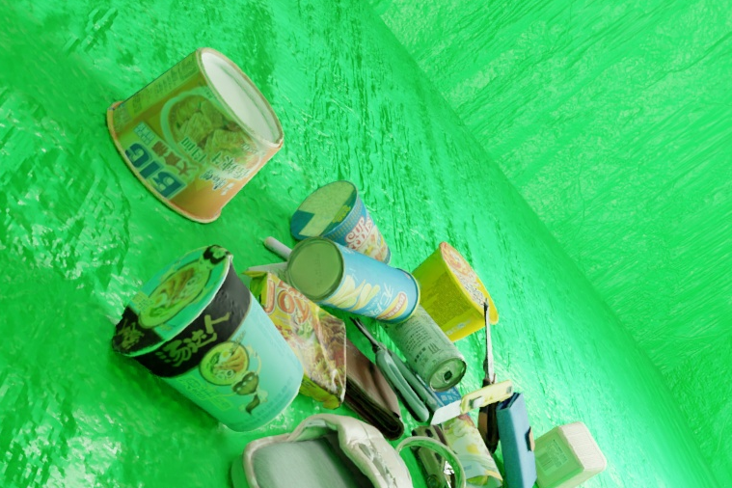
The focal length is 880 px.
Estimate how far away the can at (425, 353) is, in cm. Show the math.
Edge pixels: (399, 322), (455, 386)
True size across the line of sight ≈ 10.7 cm
Size in the image = sqrt((455 - 399)^2 + (386 - 322)^2) = 85 px
Depth = focal length * true size / size in the image = 880 * 10.7 / 85 = 110.8 cm
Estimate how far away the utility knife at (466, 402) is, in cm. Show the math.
Edge pixels: (432, 416), (512, 386)
True size across the line of sight ≈ 10.8 cm
Size in the image = sqrt((512 - 432)^2 + (416 - 386)^2) = 85 px
Depth = focal length * true size / size in the image = 880 * 10.8 / 85 = 111.8 cm
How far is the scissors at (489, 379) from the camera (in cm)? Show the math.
Edge pixels: (483, 303), (493, 454)
True size across the line of sight ≈ 20.2 cm
Size in the image = sqrt((493 - 483)^2 + (454 - 303)^2) = 151 px
Depth = focal length * true size / size in the image = 880 * 20.2 / 151 = 117.7 cm
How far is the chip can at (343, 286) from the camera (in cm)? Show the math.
Edge pixels: (288, 257), (415, 309)
True size across the line of sight ≈ 15.6 cm
Size in the image = sqrt((415 - 288)^2 + (309 - 257)^2) = 137 px
Depth = focal length * true size / size in the image = 880 * 15.6 / 137 = 100.2 cm
